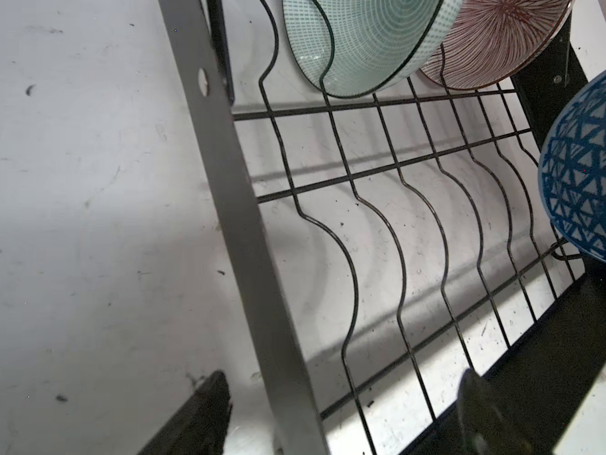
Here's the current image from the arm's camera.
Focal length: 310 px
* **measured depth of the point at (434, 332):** 17.8 centimetres.
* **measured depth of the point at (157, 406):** 13.4 centimetres.
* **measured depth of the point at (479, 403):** 7.5 centimetres.
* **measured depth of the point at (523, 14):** 19.4 centimetres.
